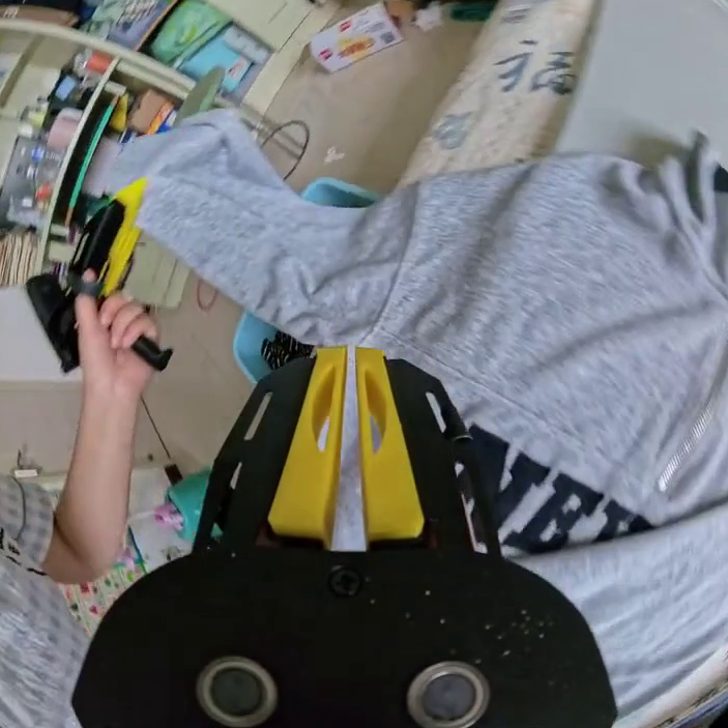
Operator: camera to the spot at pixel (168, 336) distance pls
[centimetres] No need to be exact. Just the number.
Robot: 215
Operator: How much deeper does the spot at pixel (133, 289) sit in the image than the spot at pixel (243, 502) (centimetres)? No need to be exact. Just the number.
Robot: 179
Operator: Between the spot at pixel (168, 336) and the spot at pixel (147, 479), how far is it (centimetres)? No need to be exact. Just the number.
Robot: 119
